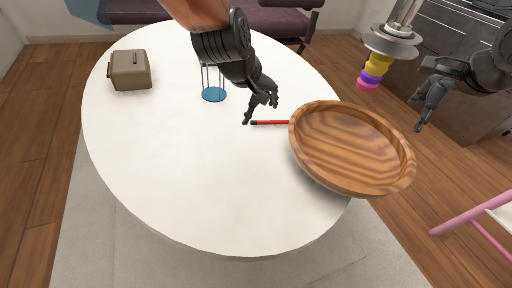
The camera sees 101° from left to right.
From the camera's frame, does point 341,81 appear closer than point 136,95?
No

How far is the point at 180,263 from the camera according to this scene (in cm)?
104.6

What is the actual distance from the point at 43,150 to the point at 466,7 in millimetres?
3359

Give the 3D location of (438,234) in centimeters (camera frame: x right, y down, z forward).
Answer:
(111.5, 55.3, 129.7)

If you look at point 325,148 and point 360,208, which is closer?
point 325,148

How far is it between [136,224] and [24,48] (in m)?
2.465

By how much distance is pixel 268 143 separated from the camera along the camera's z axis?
705 millimetres

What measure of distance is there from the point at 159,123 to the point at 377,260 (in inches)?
51.54

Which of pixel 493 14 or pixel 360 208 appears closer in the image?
pixel 360 208

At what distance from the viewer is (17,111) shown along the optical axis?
5.277ft

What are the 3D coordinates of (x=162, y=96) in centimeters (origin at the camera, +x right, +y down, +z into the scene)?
(-35.3, -17.9, 80.2)

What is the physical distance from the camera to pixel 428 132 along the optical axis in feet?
6.668

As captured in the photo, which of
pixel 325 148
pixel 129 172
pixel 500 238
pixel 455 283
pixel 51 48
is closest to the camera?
pixel 129 172

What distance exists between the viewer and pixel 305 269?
109.4 centimetres

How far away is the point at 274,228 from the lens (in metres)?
0.518

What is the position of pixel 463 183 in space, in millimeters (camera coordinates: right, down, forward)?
(1613, 307, 1651)

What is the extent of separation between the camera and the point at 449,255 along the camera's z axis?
1.258m

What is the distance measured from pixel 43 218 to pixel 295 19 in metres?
2.163

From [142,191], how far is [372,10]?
395.2 centimetres

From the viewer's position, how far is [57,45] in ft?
7.517

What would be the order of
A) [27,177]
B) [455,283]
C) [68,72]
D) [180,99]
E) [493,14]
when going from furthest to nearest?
[68,72] → [493,14] → [27,177] → [455,283] → [180,99]

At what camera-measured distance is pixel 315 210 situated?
563mm

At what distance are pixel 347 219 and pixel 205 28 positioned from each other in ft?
4.500
